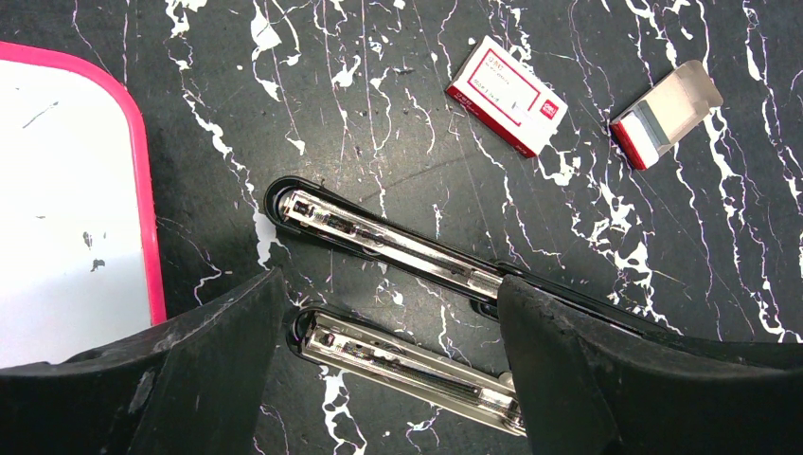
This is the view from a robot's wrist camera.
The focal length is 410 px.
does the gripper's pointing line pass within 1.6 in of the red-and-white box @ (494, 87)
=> Nope.
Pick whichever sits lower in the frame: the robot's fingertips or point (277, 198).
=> The robot's fingertips.
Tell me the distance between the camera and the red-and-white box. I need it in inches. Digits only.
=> 9.5
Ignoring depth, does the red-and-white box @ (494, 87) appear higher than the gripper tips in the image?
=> Yep.
